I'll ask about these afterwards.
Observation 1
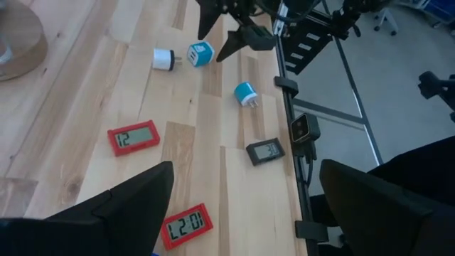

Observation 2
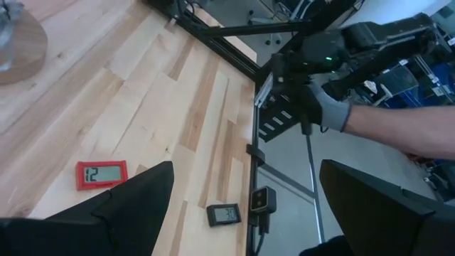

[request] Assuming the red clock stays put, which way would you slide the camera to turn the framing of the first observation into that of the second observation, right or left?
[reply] right
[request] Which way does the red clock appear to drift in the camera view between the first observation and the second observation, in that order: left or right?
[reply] left
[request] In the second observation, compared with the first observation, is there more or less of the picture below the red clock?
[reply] more
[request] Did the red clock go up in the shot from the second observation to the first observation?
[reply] no
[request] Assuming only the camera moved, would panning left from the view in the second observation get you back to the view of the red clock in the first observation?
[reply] yes
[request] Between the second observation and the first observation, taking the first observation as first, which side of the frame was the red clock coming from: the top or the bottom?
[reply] the bottom
